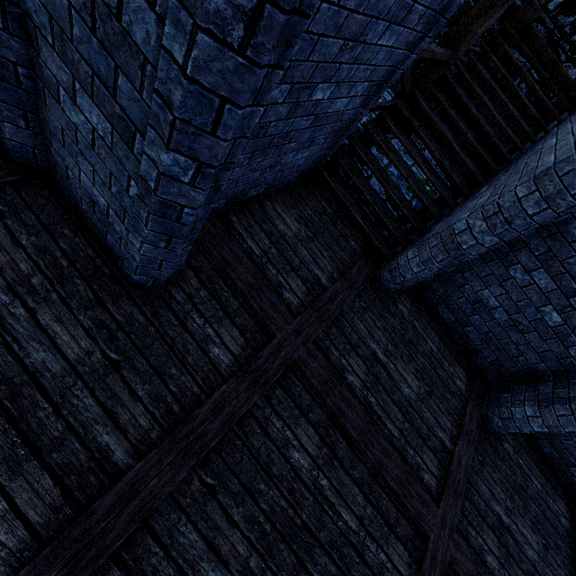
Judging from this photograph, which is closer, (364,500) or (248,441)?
(248,441)

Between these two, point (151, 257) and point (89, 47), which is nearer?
point (89, 47)

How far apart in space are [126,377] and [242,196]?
249 centimetres

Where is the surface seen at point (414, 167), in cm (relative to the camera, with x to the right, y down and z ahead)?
(336, -319, 765)

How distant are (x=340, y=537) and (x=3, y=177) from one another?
464 cm

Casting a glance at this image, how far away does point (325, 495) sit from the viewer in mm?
2977

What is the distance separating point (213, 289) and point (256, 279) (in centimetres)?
56

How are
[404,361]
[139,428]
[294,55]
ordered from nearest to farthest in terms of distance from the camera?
[294,55] < [139,428] < [404,361]

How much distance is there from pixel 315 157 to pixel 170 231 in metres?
3.06

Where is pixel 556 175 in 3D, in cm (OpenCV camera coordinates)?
(280, -118, 300)

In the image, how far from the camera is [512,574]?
388cm

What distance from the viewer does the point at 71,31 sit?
149cm

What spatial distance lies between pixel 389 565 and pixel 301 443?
157cm

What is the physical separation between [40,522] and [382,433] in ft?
11.0

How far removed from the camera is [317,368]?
350 centimetres

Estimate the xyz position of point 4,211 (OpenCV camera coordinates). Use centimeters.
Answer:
(-245, -67, 249)

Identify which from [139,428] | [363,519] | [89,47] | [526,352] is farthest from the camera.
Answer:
[526,352]

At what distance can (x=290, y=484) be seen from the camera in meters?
2.84

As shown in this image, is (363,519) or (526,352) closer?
(363,519)

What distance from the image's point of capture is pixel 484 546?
3.81m

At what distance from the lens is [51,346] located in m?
2.30

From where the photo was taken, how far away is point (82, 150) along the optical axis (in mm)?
2084

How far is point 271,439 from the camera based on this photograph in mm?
2926
